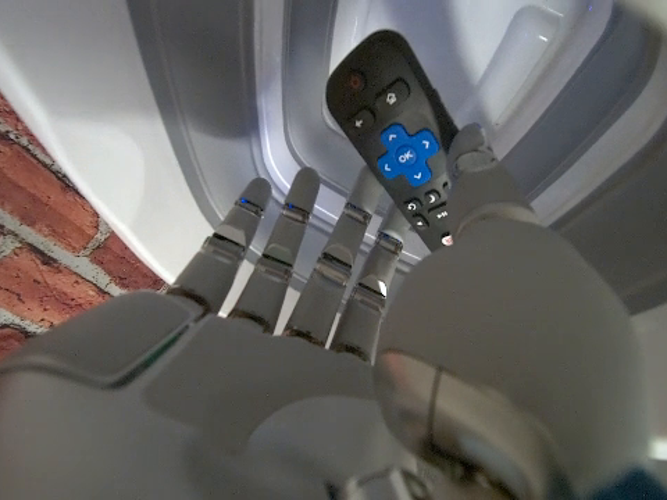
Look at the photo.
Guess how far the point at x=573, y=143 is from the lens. It's roughly 162mm from the lens.
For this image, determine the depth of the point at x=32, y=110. Somewhere near 99mm.
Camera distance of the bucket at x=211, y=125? 166mm or so.
